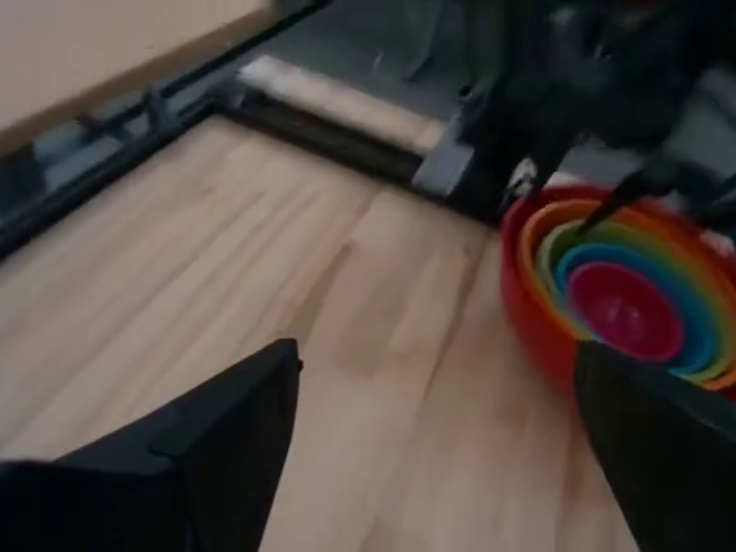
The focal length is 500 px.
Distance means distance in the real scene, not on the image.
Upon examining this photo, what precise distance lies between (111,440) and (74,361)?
402 millimetres

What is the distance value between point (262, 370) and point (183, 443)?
0.026 metres

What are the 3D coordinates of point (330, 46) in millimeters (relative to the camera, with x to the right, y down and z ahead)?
(-193, -1198, 2617)

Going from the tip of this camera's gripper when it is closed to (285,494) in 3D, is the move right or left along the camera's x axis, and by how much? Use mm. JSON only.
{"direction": "left", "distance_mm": 77}

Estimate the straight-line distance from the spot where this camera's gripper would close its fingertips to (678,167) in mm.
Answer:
314

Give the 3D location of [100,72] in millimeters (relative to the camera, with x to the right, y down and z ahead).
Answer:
(-324, -247, 624)

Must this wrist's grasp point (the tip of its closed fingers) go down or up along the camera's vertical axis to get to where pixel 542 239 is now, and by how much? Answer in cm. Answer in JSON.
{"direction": "up", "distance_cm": 5.5}

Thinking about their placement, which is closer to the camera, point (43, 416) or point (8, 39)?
point (43, 416)

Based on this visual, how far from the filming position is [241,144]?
25.28 inches

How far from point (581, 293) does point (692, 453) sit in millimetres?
447

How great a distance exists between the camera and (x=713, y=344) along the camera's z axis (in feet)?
1.403

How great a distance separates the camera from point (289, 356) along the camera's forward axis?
3.90 inches

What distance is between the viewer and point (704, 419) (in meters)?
0.067

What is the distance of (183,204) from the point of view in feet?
1.808

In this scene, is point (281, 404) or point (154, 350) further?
point (154, 350)

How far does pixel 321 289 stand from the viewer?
50.3 centimetres

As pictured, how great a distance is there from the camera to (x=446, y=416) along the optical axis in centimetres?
42.7

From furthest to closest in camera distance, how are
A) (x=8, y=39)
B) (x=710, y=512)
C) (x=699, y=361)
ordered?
(x=8, y=39), (x=699, y=361), (x=710, y=512)

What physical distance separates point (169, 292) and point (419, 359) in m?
0.239

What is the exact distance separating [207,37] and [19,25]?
0.745ft

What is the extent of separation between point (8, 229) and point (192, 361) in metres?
0.216

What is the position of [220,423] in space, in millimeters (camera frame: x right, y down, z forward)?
(-20, 21, 70)

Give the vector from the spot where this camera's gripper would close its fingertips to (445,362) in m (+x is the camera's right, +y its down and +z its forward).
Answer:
(0.056, 0.062, 0.357)

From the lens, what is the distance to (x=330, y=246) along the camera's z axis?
546 mm

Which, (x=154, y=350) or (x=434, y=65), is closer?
(x=154, y=350)

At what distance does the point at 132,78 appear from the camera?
0.647 meters

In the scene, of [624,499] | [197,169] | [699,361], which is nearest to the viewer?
[624,499]
